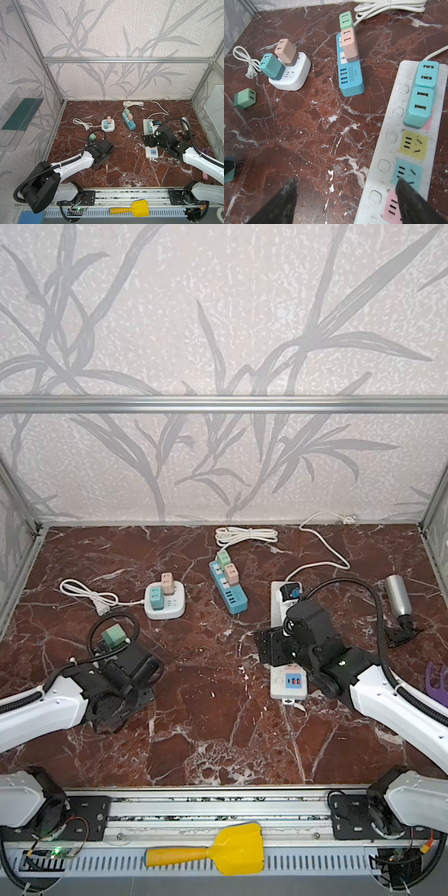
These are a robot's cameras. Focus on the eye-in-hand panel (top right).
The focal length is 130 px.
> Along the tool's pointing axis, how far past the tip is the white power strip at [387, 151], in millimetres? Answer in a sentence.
Along the gripper's pointing direction, the white power strip at [387, 151] lies ahead of the fingertips by 86 mm.
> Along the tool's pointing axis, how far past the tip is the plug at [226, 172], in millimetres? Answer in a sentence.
Along the gripper's pointing direction, the plug at [226, 172] lies ahead of the fingertips by 118 mm.
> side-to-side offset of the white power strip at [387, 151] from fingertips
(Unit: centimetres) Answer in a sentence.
I need to move sideways to line up with the white power strip at [387, 151], and the move is 6.7 cm right.
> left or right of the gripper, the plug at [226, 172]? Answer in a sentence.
Relative to the end effector, the plug at [226, 172] falls on the left.
